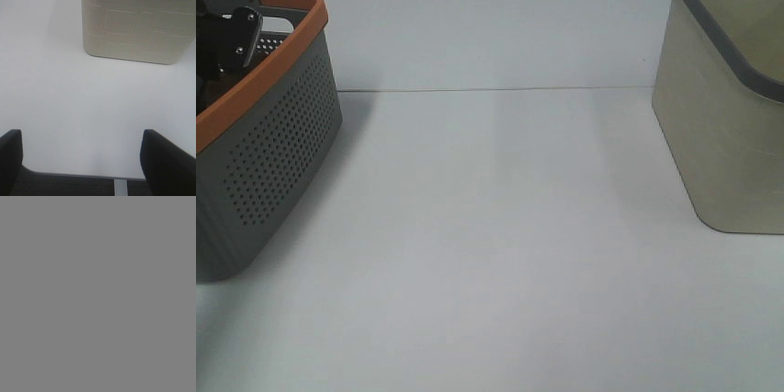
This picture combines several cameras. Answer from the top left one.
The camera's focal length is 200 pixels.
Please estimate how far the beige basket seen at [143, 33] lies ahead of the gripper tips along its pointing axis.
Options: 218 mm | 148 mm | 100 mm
218 mm
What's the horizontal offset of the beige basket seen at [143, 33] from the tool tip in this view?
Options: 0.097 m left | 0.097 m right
0.097 m right
